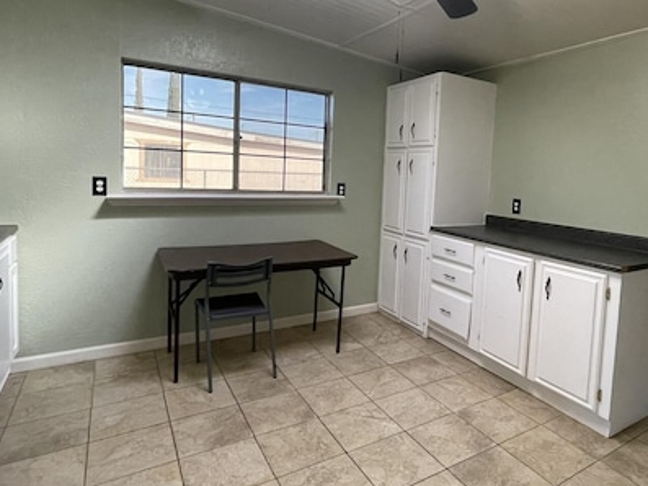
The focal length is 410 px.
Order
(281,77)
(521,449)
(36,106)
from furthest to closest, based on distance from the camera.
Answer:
(281,77) → (36,106) → (521,449)

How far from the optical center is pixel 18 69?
8.66 feet

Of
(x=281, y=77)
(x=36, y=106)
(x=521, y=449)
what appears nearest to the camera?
(x=521, y=449)

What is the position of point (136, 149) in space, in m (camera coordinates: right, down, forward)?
(-1.23, -0.66, 3.08)

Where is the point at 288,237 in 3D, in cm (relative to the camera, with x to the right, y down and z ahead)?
(-25, -7, 347)

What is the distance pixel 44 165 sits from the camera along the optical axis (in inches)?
109

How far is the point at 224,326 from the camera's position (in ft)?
11.1

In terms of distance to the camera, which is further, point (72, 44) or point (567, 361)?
point (72, 44)

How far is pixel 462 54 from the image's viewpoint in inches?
120

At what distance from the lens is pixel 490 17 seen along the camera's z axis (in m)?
2.30

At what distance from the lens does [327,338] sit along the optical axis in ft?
10.9

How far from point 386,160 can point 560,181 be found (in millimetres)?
1516

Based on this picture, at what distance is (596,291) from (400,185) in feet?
6.10

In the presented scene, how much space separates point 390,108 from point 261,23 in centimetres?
122

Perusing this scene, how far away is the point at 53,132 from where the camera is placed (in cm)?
276

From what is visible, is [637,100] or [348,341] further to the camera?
[348,341]

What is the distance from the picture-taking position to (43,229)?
2843 millimetres

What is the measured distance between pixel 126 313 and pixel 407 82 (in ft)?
8.82

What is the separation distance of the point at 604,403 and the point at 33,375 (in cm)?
322

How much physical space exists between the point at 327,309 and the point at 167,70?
86.1 inches

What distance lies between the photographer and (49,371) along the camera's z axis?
2.95m

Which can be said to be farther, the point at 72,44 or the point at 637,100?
the point at 72,44

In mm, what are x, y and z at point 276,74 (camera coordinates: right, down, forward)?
(-330, -1310, 3199)
